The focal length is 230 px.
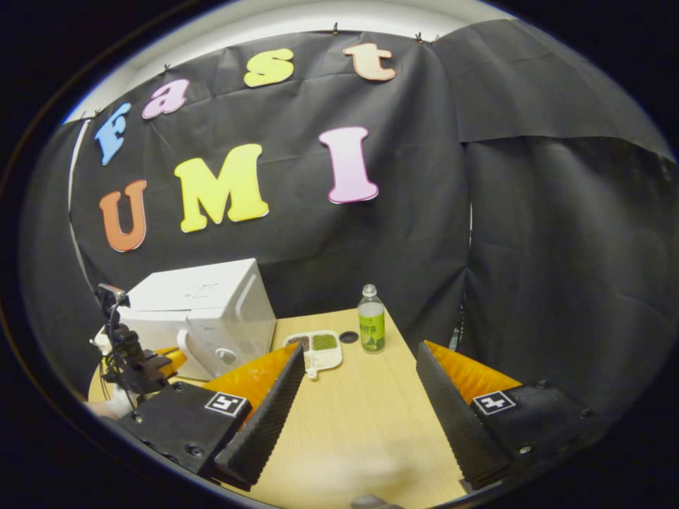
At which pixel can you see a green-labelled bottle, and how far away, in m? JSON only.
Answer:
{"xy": [371, 320], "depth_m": 0.495}

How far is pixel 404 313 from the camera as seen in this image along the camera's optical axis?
909mm

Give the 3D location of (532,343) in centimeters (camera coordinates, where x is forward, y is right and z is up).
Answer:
(49.4, 64.0, -33.6)

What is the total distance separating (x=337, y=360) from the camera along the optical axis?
51.7 cm

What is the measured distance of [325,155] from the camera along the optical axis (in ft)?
2.34

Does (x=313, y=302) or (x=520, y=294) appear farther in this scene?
(x=313, y=302)

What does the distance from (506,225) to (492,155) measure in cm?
26.6

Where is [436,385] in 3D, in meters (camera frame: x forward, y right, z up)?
(0.094, 0.051, -0.079)

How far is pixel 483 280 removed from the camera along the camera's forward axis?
740 millimetres

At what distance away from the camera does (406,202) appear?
2.544 feet

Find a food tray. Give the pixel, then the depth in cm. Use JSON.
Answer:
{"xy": [316, 348], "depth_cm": 57.2}

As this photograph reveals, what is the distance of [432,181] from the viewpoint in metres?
0.75

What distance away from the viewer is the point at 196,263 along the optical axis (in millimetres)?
765

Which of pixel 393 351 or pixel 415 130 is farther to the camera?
pixel 415 130

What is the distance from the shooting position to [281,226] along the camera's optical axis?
77.3 centimetres

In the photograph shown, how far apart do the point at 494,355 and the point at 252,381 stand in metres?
0.98

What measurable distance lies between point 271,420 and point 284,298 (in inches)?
31.91

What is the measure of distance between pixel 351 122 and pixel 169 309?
83.0cm
